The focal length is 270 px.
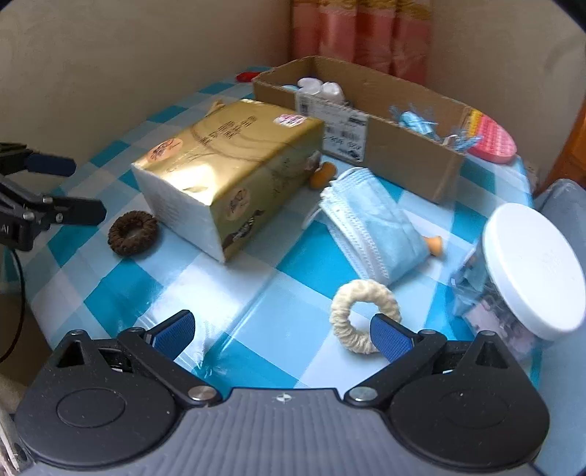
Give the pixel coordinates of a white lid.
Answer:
[534, 271]

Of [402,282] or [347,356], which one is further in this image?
[402,282]

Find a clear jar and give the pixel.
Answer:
(502, 311)

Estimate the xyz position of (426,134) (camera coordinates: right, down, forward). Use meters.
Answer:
(0.143, -0.119, 0.230)

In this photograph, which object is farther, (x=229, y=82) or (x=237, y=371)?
(x=229, y=82)

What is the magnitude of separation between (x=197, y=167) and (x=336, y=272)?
0.12 meters

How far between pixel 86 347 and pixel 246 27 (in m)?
0.60

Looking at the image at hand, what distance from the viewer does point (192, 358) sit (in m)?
0.15

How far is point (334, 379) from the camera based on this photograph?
5.81 inches

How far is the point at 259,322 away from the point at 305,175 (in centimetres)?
13.4

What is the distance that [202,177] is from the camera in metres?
0.16

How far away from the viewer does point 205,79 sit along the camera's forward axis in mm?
422

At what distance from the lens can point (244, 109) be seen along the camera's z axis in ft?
0.73

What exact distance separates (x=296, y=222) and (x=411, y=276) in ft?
0.33

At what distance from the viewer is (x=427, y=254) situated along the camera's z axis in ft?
0.62

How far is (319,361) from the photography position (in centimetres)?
15.5

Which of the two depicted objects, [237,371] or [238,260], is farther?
[238,260]

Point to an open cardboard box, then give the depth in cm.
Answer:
(395, 153), 22.4 cm

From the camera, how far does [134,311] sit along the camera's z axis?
0.17 meters

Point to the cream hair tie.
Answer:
(360, 315)

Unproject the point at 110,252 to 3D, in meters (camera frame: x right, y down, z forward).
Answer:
(-0.153, 0.000, 0.204)
